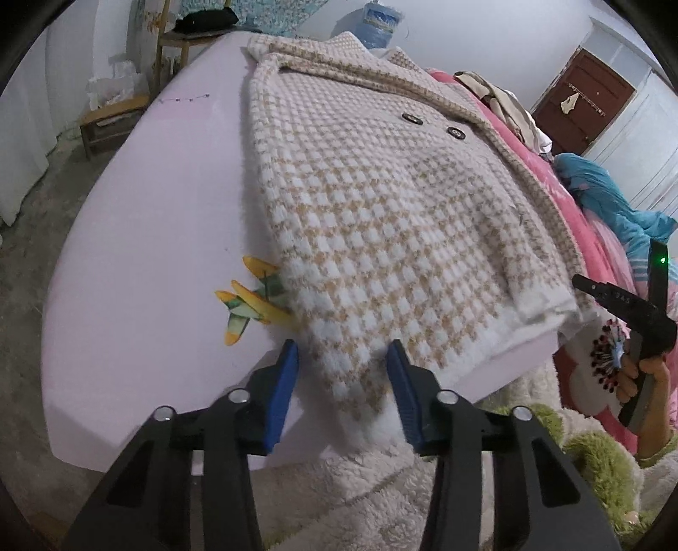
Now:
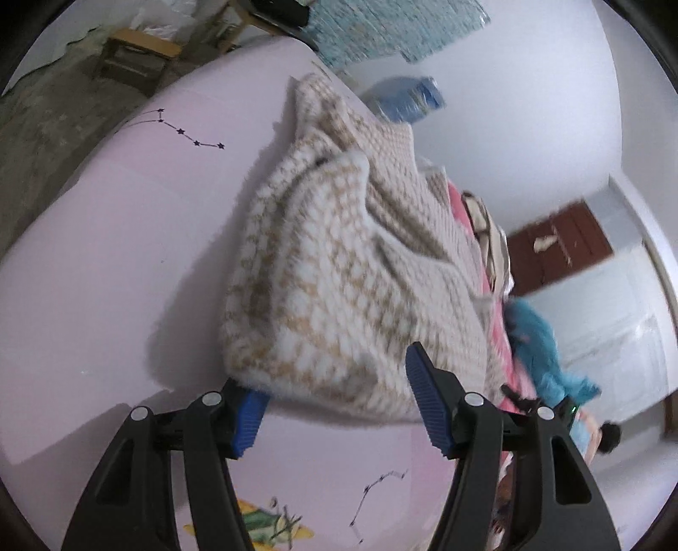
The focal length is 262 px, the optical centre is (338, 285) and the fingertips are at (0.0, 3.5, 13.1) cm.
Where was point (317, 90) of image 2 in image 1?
[262, 42]
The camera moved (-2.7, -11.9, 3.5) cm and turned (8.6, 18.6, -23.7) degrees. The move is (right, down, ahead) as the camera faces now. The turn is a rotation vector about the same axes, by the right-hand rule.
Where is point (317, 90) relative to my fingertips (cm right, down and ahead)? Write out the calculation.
In image 1: (262, 42)
Lens distortion: too large to triangulate
Estimated depth ≈ 21.7 cm
Right of the camera ≈ -2.2 cm
Down from the camera ≈ -20.3 cm
Offset = (right, down, depth) - fingertips = (-2.2, -20.3, 21.7) - (0.0, 3.5, 13.1) = (-2.2, -23.8, 8.6) cm
Would the fingertips close on that exact spot? no
